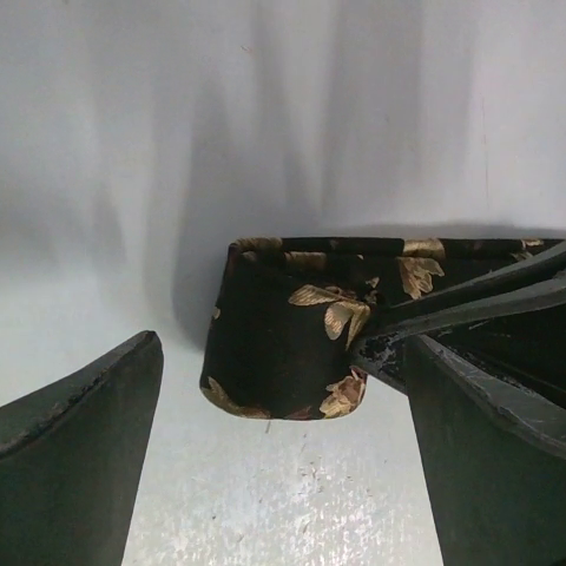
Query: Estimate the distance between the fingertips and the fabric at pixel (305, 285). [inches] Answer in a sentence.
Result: I'd put it at 0.8 inches.
